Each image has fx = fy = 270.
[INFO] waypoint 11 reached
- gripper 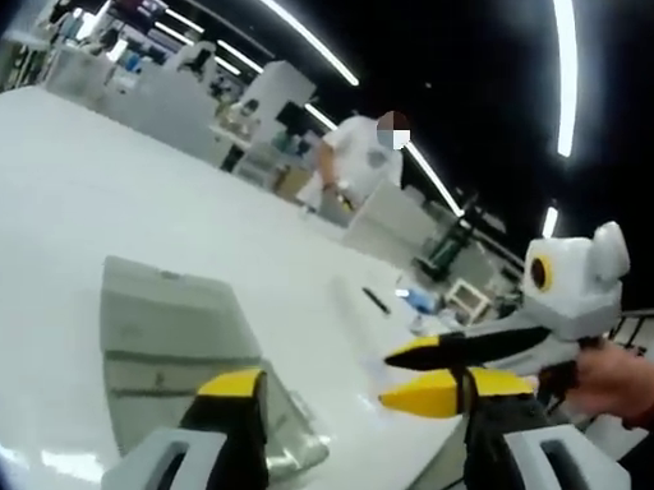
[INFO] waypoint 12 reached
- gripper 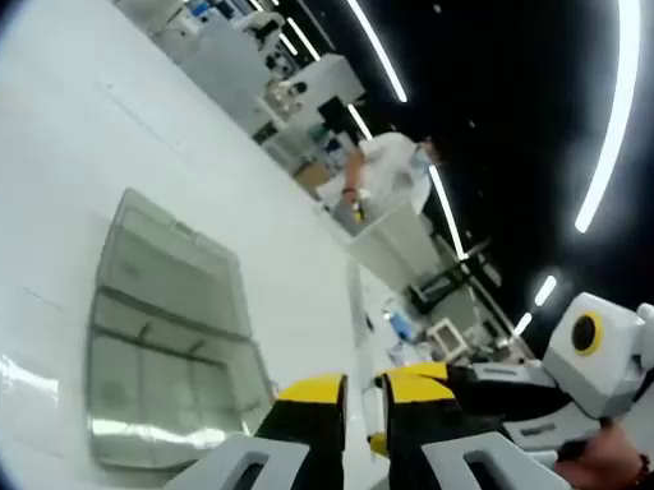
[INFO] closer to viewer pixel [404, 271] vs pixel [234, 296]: pixel [234, 296]
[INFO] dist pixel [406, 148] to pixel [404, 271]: 75.6 centimeters
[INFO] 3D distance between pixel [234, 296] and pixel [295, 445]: 24.8 centimeters
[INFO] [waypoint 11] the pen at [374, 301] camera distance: 76.4 centimeters
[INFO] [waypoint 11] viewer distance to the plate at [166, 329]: 22.1 centimeters
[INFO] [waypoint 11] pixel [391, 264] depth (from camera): 154.3 centimeters
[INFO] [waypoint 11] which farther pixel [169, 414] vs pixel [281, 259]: pixel [281, 259]
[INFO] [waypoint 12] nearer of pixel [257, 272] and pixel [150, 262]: pixel [150, 262]
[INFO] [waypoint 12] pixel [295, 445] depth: 5.7 centimeters
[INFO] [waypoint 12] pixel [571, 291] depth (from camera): 258.9 centimeters
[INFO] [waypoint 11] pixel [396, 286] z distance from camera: 111.4 centimeters
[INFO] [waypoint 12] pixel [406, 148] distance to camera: 154.8 centimeters
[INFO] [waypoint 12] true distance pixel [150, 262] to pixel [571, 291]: 431.2 centimeters
